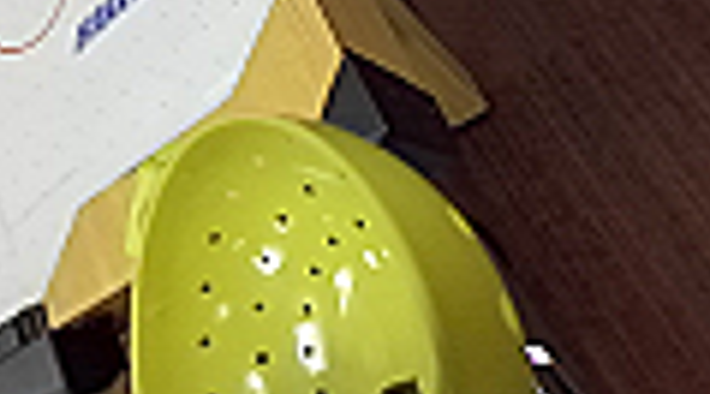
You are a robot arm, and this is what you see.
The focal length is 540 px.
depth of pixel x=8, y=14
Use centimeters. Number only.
41.0
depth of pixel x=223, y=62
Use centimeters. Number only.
31.1
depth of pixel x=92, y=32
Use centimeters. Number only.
36.4
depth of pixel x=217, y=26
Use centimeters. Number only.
31.0
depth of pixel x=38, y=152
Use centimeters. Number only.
38.8
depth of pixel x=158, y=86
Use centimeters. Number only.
33.3
